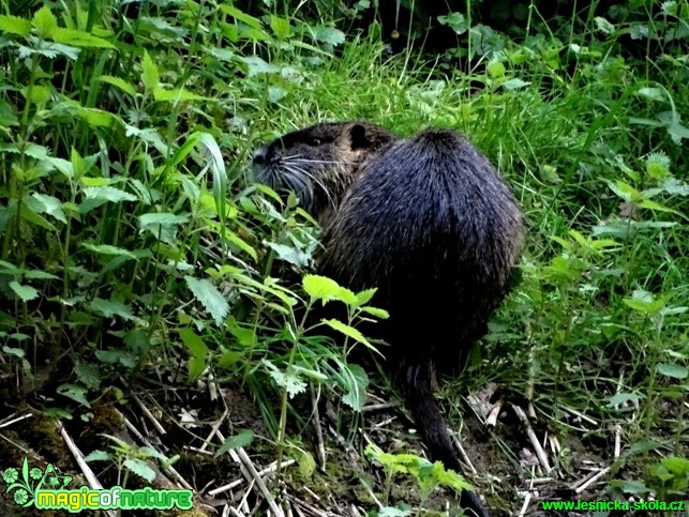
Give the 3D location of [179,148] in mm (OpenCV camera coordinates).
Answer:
(-413, -277, 2473)

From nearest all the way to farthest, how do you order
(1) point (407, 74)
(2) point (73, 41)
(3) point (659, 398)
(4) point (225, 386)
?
(2) point (73, 41), (4) point (225, 386), (3) point (659, 398), (1) point (407, 74)

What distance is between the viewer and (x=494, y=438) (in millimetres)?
2916

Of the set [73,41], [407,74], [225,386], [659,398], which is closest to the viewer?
[73,41]

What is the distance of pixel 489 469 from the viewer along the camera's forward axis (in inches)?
111

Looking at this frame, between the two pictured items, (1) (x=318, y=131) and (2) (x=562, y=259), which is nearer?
(2) (x=562, y=259)

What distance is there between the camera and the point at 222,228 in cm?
232

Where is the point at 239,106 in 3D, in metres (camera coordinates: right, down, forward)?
(-0.39, -0.57, 3.67)

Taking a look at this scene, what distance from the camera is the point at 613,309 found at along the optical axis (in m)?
3.36

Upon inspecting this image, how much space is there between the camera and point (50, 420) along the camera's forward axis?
7.32 ft

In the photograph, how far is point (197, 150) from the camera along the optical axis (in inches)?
122

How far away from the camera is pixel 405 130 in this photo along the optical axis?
3957 millimetres

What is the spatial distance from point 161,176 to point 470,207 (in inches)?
37.4

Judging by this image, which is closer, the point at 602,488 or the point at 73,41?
the point at 73,41

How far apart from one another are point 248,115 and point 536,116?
3.87ft

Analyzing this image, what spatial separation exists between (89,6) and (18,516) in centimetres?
129

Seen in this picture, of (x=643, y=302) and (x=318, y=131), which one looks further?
(x=318, y=131)

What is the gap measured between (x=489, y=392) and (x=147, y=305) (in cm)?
116

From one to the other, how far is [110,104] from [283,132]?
964 millimetres

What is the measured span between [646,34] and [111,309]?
3.27 m

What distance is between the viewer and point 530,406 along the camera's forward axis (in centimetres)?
304

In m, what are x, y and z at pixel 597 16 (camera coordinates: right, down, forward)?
(1.29, -1.23, 5.02)

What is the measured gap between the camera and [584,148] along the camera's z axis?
3.70 meters
